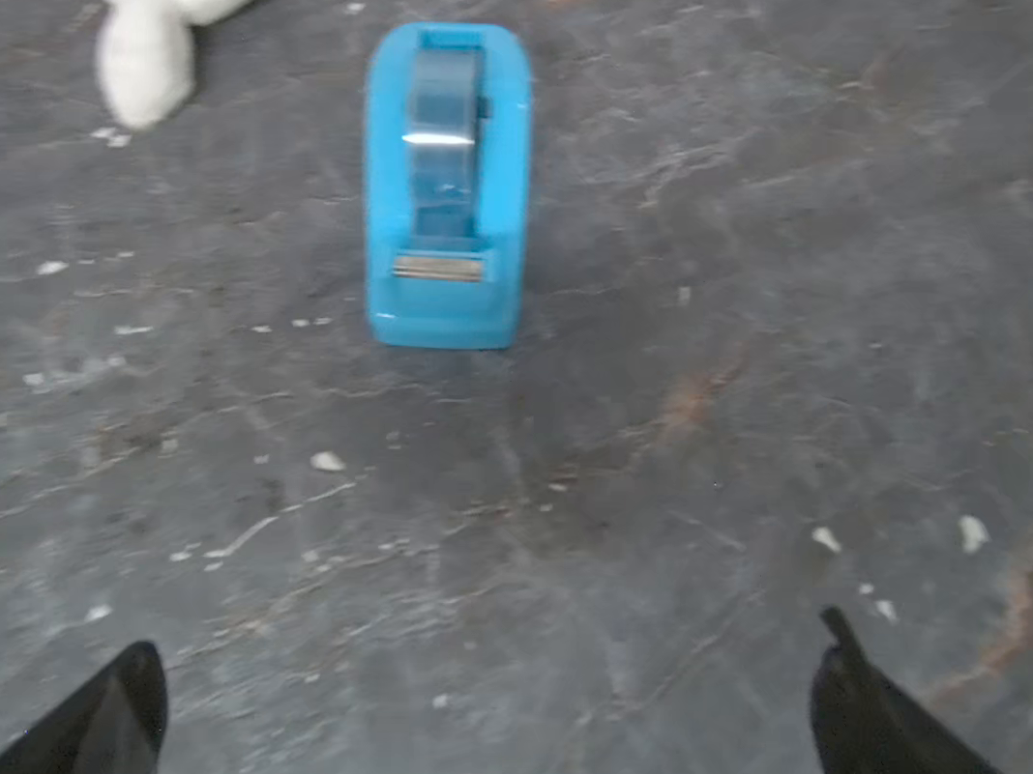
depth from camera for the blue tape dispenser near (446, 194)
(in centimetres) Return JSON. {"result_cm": 20.2}
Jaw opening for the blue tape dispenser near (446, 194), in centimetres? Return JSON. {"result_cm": 5.3}
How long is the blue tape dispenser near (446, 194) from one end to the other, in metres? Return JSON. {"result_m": 0.102}
